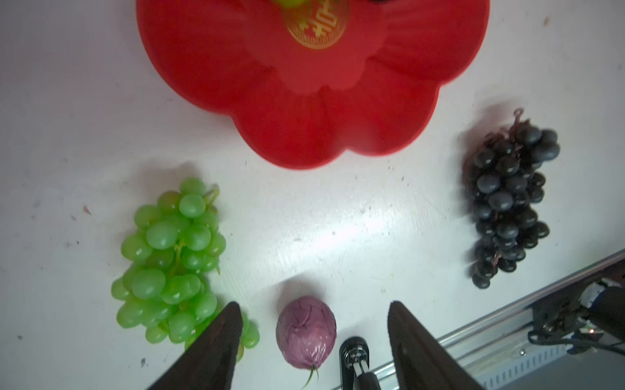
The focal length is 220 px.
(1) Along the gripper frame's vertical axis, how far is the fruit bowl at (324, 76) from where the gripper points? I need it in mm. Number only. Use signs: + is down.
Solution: -86
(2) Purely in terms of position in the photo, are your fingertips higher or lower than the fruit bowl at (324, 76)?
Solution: lower
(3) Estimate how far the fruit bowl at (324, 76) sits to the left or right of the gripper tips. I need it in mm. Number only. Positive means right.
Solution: 11
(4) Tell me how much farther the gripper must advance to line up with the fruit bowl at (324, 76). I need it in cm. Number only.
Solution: 16.4
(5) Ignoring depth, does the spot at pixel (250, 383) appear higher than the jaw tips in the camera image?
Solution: no
